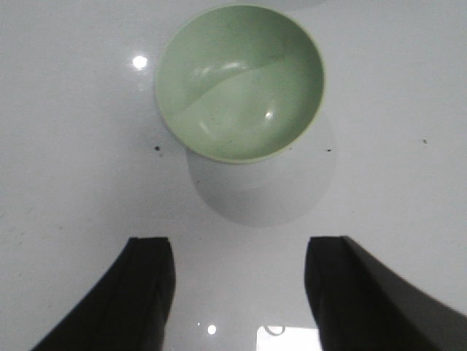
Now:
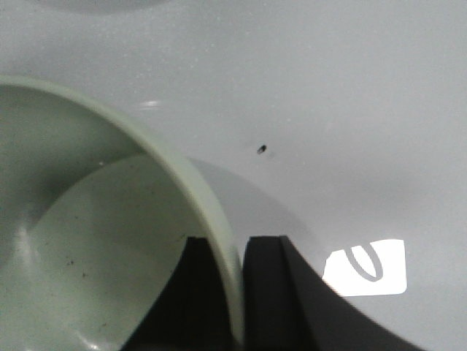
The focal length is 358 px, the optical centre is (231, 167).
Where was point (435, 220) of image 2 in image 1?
[391, 112]
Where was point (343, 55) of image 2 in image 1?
[357, 41]
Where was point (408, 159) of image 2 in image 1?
[381, 85]
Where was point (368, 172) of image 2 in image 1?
[364, 88]
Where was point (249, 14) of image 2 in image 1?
[320, 19]
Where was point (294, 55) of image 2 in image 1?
[337, 37]
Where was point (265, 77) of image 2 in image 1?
[323, 43]
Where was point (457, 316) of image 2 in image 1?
[399, 156]
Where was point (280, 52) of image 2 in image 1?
[331, 35]
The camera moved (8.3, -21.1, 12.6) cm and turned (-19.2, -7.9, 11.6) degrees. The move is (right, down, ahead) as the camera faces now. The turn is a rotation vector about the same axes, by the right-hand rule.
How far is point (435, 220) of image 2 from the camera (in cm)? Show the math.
Match in image 1: (391, 112)
Lens distortion: small
With the camera's turn undone = (391, 112) rotated by (19.2, 7.9, -11.6) degrees = (452, -79)
Shift in y = -79 - 220 = -299 px
Pixels from centre = -79 - 167 = -246 px
Depth = (focal length * move down - pixels from centre * move ahead) / shift = (358 * (-21.1) - (-246) * 12.6) / (-299) = (-7553.8 - (-3099.6)) / (-299) = -4454.2 / (-299) = 14.9 cm
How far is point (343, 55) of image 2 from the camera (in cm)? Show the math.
Match in image 1: (357, 41)
Lens distortion: small
With the camera's turn undone = (357, 41) rotated by (19.2, 7.9, -11.6) degrees = (401, -172)
Shift in y = -172 - 55 = -227 px
Pixels from centre = -172 - 167 = -339 px
Depth = (focal length * move down - pixels from centre * move ahead) / shift = (358 * (-21.1) - (-339) * 12.6) / (-227) = (-7553.8 - (-4271.4)) / (-227) = -3282.4 / (-227) = 14.5 cm
